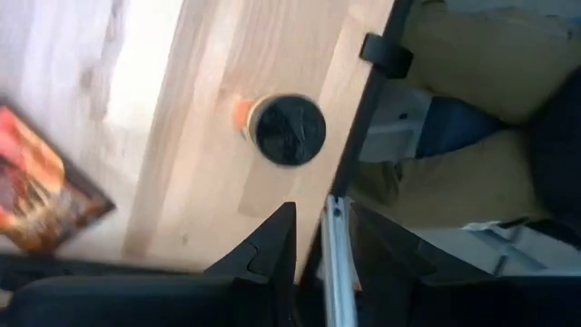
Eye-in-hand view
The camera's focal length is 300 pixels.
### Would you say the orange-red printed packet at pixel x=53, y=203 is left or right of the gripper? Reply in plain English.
From what I can see, left.

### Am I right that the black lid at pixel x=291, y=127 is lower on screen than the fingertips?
No.

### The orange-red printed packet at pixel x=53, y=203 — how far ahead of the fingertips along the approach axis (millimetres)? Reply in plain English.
120mm or so.

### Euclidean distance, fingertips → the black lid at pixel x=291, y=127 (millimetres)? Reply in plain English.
That's about 76mm.

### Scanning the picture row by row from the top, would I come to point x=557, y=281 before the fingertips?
No.

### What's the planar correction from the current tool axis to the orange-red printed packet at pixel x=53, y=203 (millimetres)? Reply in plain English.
Shift 211mm left and 56mm down.

